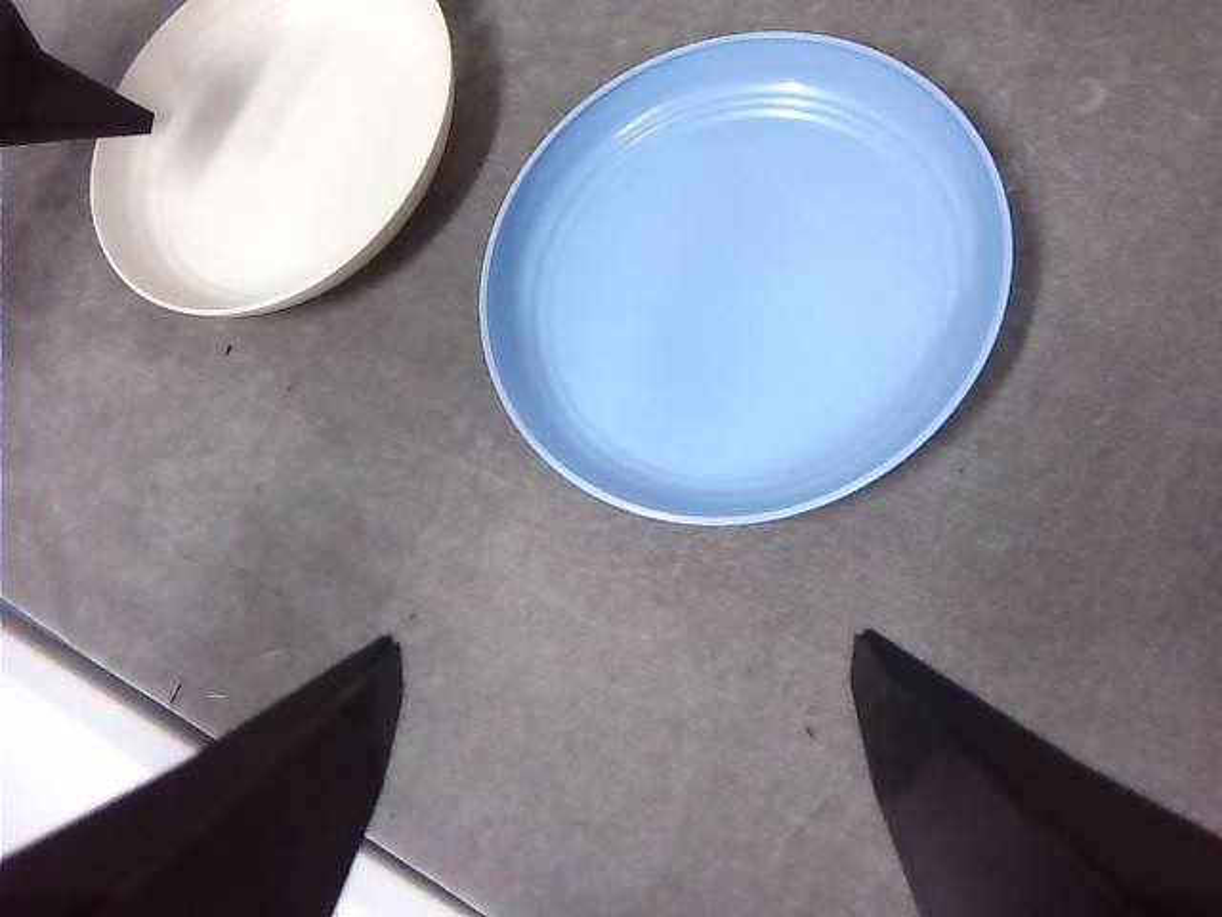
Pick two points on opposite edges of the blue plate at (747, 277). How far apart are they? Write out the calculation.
True span: about 20.2 cm
Edge pixels: (482, 278), (1011, 278)
Span in the image = 1011 - 482 = 529 px
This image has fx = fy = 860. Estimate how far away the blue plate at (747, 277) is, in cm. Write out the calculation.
Distance = focal length * true span / span in the image = 860 * 20.2 / 529 = 32.8 cm
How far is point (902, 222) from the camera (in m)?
0.331
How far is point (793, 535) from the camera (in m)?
0.318
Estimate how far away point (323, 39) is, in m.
0.440
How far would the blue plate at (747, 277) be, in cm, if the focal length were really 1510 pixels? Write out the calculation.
Distance = focal length * true span / span in the image = 1510 * 20.2 / 529 = 57.7 cm
